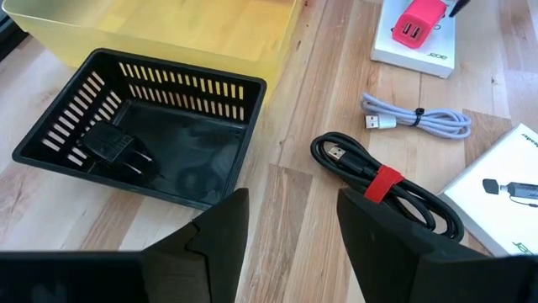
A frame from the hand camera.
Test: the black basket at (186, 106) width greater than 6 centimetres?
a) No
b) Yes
b
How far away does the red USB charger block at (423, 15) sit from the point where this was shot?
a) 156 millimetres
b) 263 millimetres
b
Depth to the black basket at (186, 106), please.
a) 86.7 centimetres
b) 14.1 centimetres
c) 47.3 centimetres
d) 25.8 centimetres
d
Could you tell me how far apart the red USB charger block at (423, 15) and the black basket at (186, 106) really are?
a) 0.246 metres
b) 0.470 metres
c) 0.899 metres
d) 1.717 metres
a
